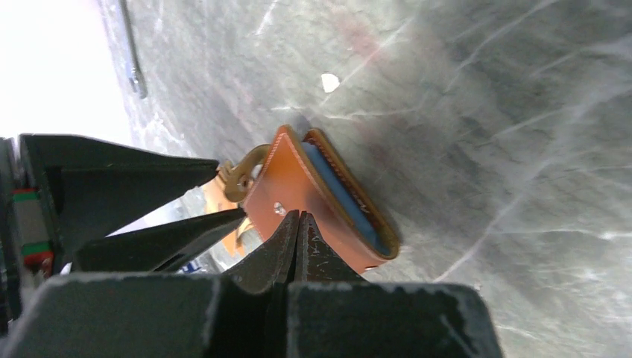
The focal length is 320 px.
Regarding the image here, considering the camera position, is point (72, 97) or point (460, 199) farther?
point (72, 97)

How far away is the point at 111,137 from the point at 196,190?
39.7 centimetres

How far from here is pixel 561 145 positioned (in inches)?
3.28

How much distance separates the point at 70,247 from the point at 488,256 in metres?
0.20

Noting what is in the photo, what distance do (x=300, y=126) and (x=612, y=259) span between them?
13.3cm

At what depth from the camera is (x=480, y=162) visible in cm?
10.2

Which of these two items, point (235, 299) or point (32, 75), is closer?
point (235, 299)

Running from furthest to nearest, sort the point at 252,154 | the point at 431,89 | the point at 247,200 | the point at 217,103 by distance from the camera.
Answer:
the point at 217,103
the point at 247,200
the point at 252,154
the point at 431,89

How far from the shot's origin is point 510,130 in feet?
0.30

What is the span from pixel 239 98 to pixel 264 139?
0.03m

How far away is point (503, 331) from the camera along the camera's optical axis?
12.0 centimetres

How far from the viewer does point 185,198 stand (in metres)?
0.46

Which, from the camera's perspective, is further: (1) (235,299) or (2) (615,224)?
(2) (615,224)

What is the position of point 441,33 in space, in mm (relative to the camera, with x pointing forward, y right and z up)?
(96, 38, 44)

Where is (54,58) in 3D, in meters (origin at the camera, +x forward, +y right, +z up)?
(0.489, -0.401, 0.188)

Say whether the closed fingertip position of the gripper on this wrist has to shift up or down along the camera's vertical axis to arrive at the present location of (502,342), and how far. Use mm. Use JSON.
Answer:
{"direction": "down", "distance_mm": 45}

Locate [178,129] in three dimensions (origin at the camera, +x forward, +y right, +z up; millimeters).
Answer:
(358, -152, 58)

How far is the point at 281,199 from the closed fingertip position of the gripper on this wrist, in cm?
3.4

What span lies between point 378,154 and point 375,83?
2.9 centimetres

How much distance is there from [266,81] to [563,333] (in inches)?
6.69

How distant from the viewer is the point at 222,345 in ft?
0.12

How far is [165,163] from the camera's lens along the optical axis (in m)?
0.17

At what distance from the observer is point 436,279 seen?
13.7 centimetres

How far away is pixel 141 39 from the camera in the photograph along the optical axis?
0.34 metres

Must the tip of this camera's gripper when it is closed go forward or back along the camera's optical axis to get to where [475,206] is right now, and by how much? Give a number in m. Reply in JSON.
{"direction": "back", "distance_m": 0.040}

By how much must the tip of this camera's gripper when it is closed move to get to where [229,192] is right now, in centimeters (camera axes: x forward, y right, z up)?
(4.8, -4.6, 1.0)

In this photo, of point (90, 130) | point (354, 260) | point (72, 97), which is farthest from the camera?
point (90, 130)
